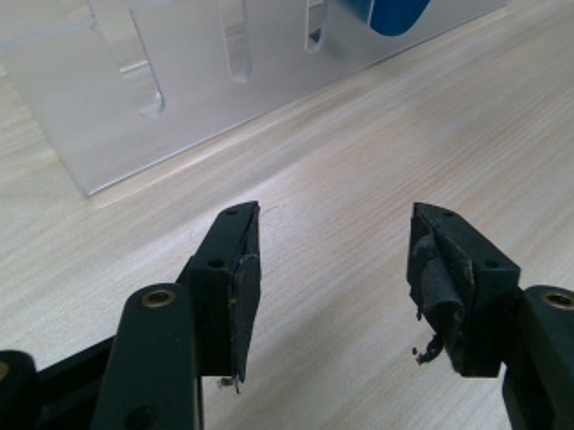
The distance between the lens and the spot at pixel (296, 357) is 13.0 cm.
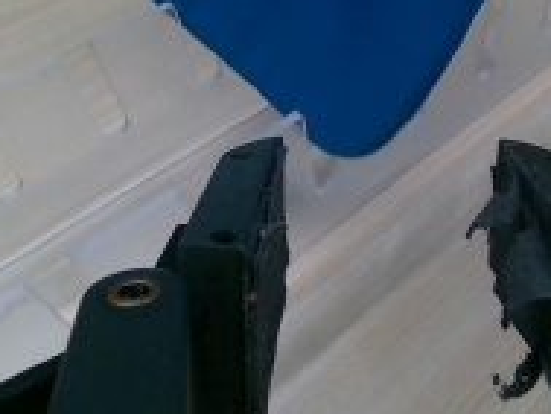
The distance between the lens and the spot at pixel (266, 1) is 17.4 cm.
